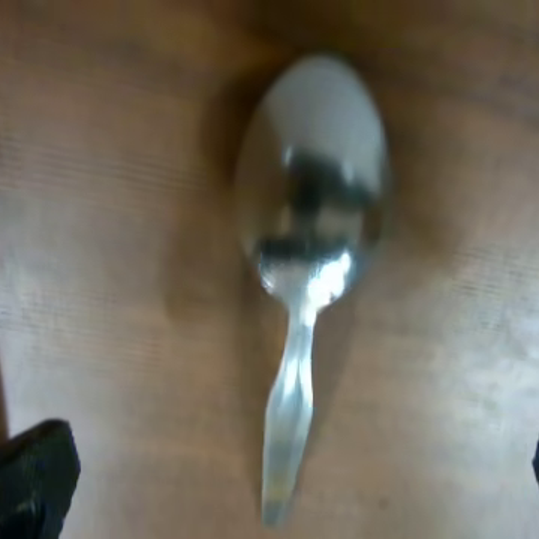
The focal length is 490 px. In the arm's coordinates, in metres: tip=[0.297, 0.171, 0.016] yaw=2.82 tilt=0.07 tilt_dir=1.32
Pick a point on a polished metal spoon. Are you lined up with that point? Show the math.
Polished metal spoon: at (309, 270)
Where the gripper would land: (305, 388)
Offset right in the picture ≈ 0.000 m
Offset up in the picture ≈ 0.034 m
Picture right, in the arm's axes = (cos(yaw), sin(yaw)) = (cos(2.82), sin(2.82)) = (-0.949, 0.316)
Picture up, in the arm's axes = (-sin(yaw), cos(yaw)) = (-0.316, -0.949)
Move = offset right × picture right + offset up × picture up = 0.000 × (-0.949, 0.316) + 0.034 × (-0.316, -0.949) = (-0.011, -0.032) m
Goal = tip + move = (0.297, 0.171) + (-0.011, -0.032) = (0.286, 0.139) m
Length of the move = √((-0.011)² + (-0.032)²) = 0.034 m
Lined up (within 0.02 m)? 0.034 ≥ 0.02, so no
